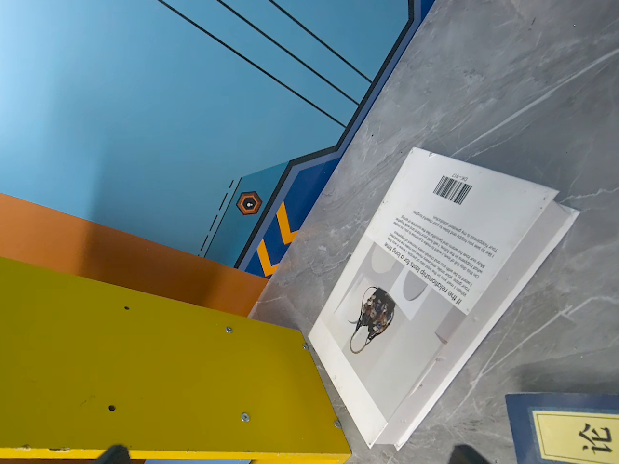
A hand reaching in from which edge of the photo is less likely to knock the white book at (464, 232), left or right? left
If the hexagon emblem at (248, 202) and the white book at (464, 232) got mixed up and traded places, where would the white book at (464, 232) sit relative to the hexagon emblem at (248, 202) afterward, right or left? left
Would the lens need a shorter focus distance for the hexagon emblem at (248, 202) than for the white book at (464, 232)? no
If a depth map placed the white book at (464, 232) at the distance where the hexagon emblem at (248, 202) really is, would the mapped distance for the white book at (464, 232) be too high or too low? too high
